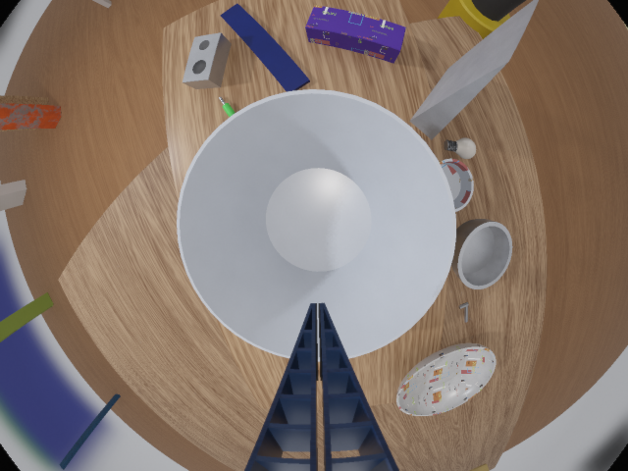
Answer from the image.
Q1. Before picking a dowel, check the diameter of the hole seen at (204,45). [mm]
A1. 14

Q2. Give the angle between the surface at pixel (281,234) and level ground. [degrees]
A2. 0

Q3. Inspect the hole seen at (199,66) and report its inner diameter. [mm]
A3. 19

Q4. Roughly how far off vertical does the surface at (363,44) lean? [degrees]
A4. 1

